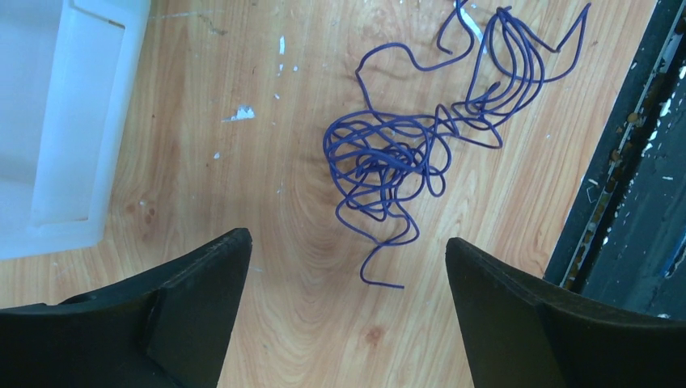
can u tell if the white plastic bin @ (69, 40) is left or right of gripper
Left
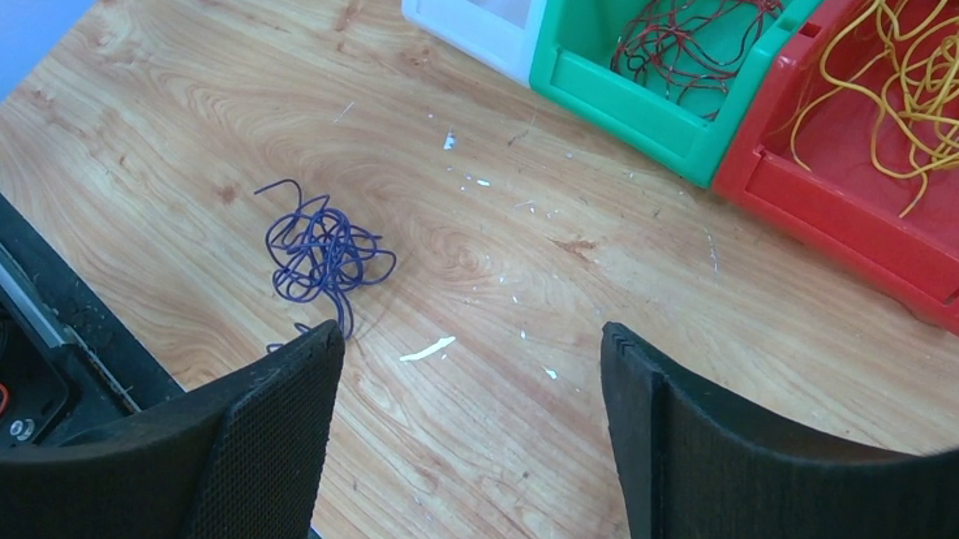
can u tell if the red plastic bin @ (958, 259) is left or right of gripper
Right
